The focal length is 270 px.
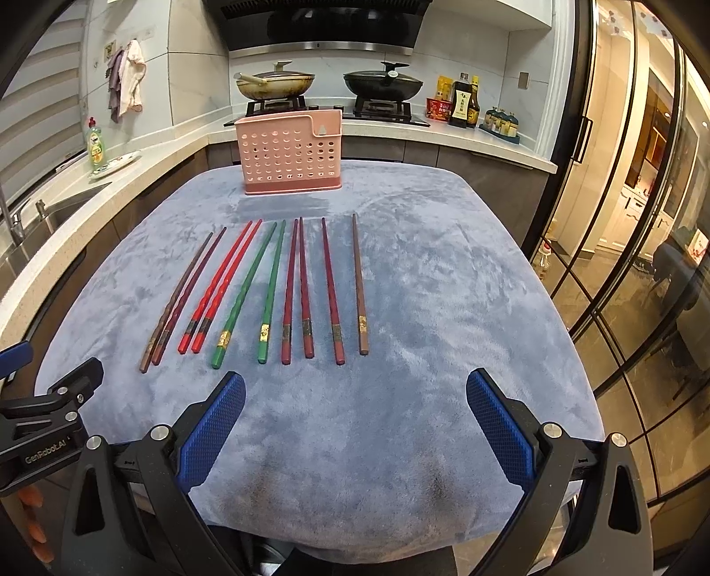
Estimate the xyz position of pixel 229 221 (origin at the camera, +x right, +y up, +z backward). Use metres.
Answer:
(-0.203, 0.122, -0.393)

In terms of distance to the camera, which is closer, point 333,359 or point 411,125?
point 333,359

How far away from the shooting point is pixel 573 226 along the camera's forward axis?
1797 mm

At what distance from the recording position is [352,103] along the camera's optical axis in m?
1.131

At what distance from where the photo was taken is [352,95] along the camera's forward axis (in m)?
1.118

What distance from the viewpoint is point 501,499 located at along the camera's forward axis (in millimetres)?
141

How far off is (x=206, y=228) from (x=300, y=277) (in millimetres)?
210

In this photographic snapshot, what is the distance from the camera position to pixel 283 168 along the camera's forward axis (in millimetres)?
439

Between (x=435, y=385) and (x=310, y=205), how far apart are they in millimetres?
340

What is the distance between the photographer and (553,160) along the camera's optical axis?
0.830m

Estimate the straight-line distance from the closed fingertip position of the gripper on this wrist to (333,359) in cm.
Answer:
10.5

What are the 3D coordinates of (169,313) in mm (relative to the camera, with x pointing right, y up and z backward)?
(-209, -18, -256)

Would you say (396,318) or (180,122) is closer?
(396,318)

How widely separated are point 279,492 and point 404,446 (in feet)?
0.313

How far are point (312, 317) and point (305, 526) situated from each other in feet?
0.611

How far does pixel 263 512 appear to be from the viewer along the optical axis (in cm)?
13.5

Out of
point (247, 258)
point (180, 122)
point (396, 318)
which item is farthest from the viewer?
point (180, 122)

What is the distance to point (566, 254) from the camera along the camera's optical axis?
1.901m

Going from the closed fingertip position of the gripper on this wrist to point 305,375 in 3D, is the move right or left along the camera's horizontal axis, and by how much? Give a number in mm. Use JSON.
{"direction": "left", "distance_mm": 43}

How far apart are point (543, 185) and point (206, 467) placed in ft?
4.191

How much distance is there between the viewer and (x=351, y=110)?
1020 millimetres

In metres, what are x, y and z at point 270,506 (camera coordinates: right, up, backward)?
(-0.058, -0.142, -0.140)

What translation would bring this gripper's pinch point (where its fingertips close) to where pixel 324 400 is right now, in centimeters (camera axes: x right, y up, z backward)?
(-2.6, -4.4, -7.4)

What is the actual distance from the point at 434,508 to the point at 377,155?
934mm

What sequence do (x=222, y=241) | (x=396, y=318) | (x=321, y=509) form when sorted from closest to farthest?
(x=321, y=509)
(x=396, y=318)
(x=222, y=241)

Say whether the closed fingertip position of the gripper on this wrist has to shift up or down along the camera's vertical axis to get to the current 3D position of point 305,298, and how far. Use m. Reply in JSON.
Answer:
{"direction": "up", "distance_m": 0.036}

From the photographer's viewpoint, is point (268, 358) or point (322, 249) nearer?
point (268, 358)
